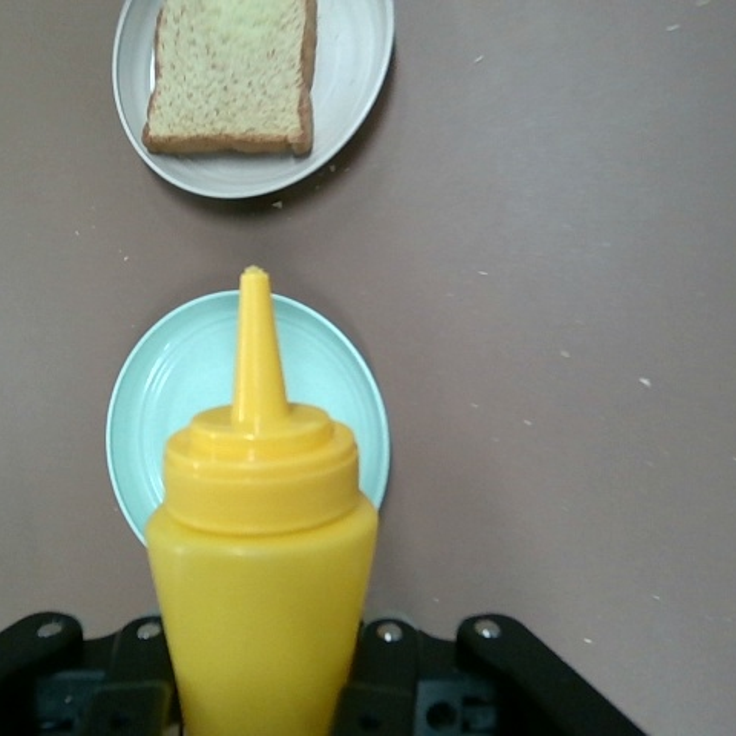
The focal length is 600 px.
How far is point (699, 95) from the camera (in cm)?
33.3
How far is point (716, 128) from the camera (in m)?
0.330
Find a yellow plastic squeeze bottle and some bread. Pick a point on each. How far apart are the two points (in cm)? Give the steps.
Yellow plastic squeeze bottle: pixel (262, 529), depth ≈ 9.1 cm
Bread: pixel (235, 60), depth ≈ 39.1 cm
Offset in the image plane ≈ 23.4 cm
Depth offset = 39.1 − 9.1 = 30.0 cm
Distance = √(offset in the image plane² + depth offset²) = √(23.4² + 30.0²) = 38.0 cm
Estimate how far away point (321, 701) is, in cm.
9.2
